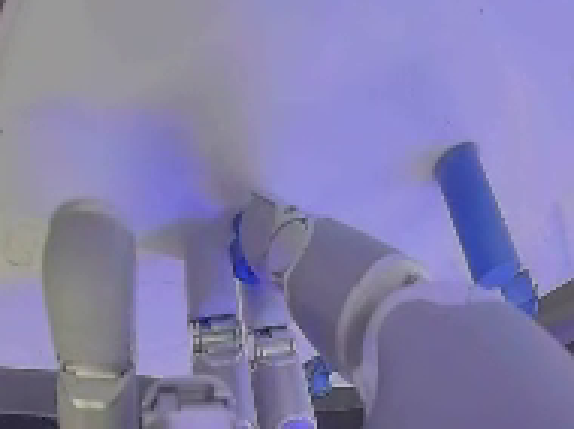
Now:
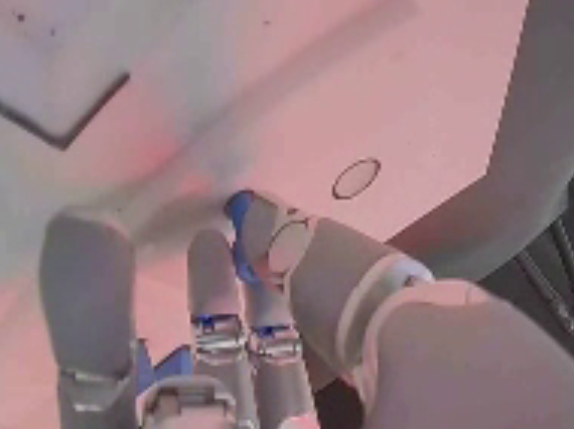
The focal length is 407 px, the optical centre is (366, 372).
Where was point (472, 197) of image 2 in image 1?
out of view
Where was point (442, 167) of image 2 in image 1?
out of view
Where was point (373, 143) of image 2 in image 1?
out of view
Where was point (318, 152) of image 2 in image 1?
out of view
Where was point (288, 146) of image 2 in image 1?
out of view
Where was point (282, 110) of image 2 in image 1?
out of view
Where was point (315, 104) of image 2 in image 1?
out of view
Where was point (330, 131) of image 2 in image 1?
out of view
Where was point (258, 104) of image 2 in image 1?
out of view
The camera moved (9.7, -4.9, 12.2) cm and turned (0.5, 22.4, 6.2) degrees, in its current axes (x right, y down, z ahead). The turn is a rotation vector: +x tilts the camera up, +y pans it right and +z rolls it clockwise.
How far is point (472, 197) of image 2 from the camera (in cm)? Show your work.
Match in image 1: out of view, so can't triangulate
Depth by eye: about 27.9 cm
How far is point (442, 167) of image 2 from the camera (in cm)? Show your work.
Match in image 1: out of view, so can't triangulate
Depth by eye: about 20.7 cm
